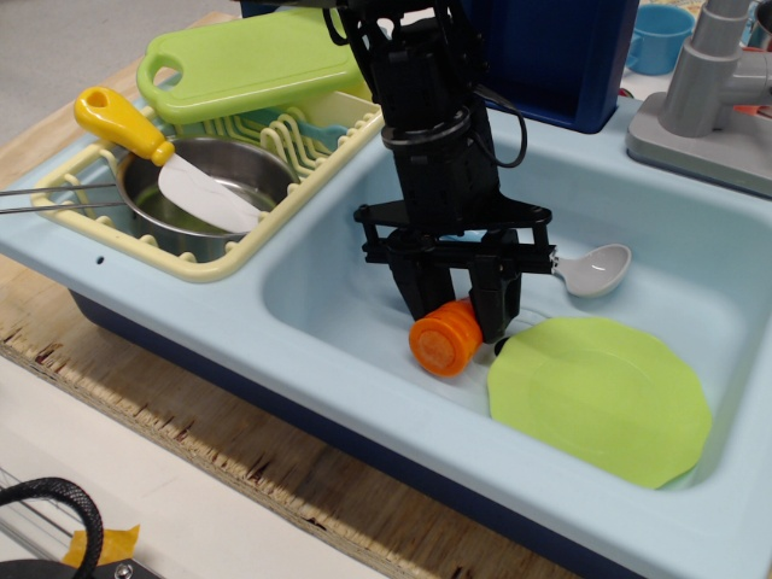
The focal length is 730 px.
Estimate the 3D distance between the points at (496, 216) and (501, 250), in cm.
1.5
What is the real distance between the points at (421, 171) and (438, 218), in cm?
2.3
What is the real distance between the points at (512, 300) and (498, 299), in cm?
2.8
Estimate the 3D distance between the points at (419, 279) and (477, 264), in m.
0.038
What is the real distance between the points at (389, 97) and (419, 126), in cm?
1.8
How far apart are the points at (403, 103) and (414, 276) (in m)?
0.087
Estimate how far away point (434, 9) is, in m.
0.282
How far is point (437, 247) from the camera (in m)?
0.355
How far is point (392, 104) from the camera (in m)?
0.311
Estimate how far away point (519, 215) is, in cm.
32.3
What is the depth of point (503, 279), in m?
0.334
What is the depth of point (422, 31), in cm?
31.8
